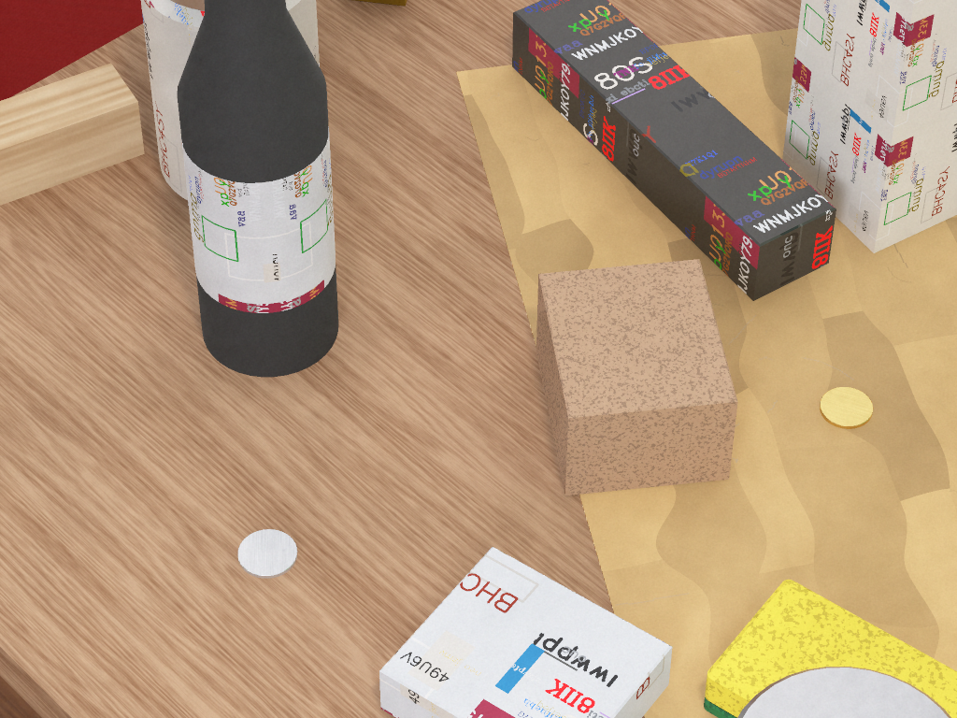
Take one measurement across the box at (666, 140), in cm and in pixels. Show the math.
Actual span ≈ 5.4 cm
Endpoints: (629, 180), (711, 95)
Apparent span = sqrt((711 - 629)^2 + (180 - 95)^2) = 118 px
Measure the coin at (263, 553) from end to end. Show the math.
Actual span ≈ 2.4 cm
Endpoints: (237, 553), (297, 553)
Apparent span = 297 - 237 = 60 px
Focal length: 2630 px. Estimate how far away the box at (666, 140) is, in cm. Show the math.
Depth = focal length * actual span / apparent span = 2630 * 5.4 / 118 = 120.4 cm
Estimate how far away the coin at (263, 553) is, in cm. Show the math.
Depth = focal length * actual span / apparent span = 2630 * 2.4 / 60 = 105.2 cm
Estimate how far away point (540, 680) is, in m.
0.994
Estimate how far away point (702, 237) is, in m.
1.181
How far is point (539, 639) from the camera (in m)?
1.007
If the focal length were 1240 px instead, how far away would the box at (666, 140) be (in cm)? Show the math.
Depth = focal length * actual span / apparent span = 1240 * 5.4 / 118 = 56.7 cm
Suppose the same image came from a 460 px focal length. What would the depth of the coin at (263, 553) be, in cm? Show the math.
Depth = focal length * actual span / apparent span = 460 * 2.4 / 60 = 18.4 cm
